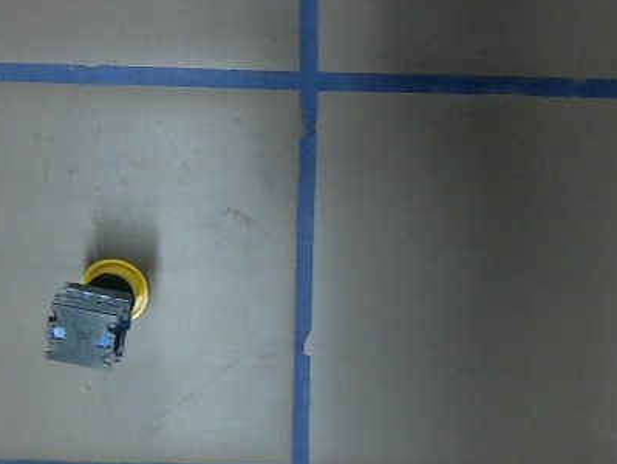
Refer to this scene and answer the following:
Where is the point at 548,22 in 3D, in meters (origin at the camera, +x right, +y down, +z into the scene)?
(0.118, -0.103, 0.364)

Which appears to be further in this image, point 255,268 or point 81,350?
point 255,268

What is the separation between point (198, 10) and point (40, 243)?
0.146 meters

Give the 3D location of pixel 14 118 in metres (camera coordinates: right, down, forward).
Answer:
(-0.150, -0.058, 0.361)

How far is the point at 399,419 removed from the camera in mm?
400

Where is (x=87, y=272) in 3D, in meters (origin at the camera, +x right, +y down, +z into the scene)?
(-0.117, 0.022, 0.374)

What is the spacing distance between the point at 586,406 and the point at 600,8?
0.689 feet

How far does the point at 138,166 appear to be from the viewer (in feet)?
1.207

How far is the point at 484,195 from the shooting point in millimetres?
379

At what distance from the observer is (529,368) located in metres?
0.398

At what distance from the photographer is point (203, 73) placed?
361 mm

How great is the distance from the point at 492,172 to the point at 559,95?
0.050m

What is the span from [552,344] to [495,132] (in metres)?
0.120

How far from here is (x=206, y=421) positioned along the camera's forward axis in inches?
15.58

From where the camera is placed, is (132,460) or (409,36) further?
(132,460)

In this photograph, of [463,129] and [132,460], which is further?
[132,460]

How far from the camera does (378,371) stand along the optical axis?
394mm

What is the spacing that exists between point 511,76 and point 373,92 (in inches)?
2.73

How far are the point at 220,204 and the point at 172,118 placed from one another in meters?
0.051

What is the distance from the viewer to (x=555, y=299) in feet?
1.283

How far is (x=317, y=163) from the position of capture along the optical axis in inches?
14.64
